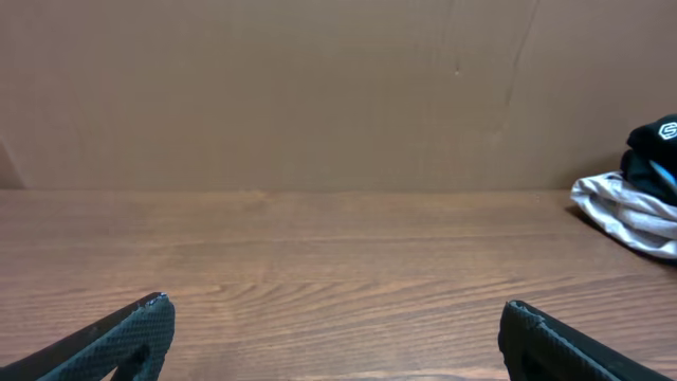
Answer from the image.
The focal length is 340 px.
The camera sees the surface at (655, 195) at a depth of 48.5 cm.
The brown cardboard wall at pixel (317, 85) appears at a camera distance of 53.7 cm.
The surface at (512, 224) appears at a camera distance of 55.4 cm.
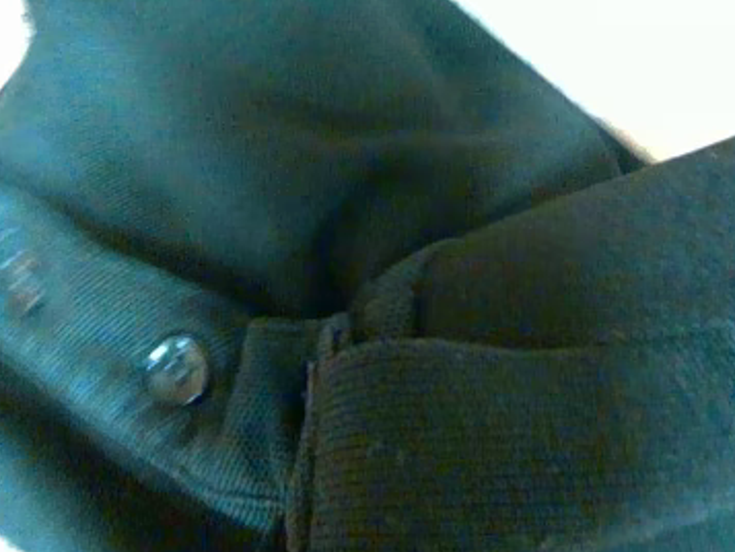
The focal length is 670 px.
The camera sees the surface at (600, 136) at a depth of 17.4 cm.
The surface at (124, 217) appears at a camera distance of 16.6 cm.
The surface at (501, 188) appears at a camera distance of 16.0 cm.
